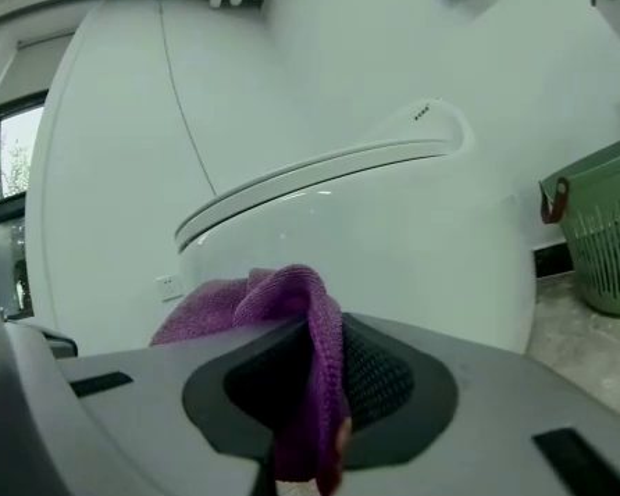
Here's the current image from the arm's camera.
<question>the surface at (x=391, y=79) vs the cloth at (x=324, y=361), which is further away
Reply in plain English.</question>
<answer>Measured from the camera, the farther of the surface at (x=391, y=79) and the cloth at (x=324, y=361) is the surface at (x=391, y=79).</answer>
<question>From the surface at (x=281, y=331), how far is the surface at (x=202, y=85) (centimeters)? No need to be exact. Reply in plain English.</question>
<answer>distance from the surface at (x=281, y=331) to the surface at (x=202, y=85) is roughly 143 centimetres</answer>
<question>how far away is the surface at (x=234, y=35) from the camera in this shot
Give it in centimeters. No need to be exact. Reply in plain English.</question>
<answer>The distance between the camera and the surface at (x=234, y=35) comes out to 108 centimetres.</answer>
